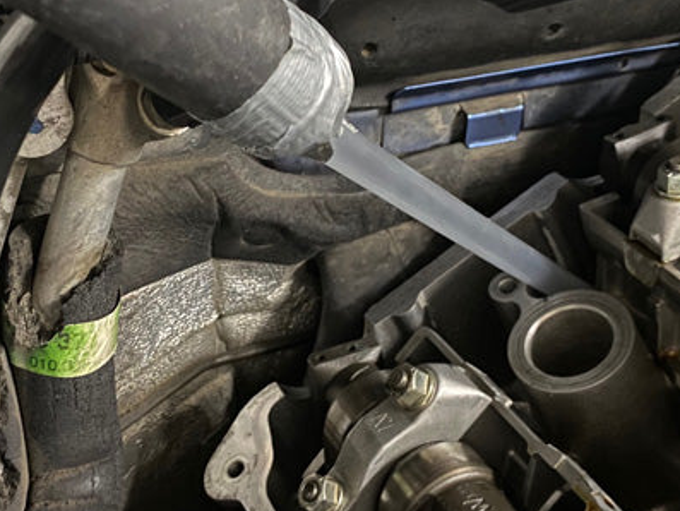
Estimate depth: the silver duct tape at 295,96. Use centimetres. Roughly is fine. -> 30 cm.
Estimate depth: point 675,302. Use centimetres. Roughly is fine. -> 45 cm.
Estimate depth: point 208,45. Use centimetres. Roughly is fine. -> 28 cm.
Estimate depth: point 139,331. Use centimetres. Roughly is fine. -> 51 cm.
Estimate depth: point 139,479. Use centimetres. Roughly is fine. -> 54 cm.
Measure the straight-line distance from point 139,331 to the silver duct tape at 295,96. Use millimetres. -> 232 mm.
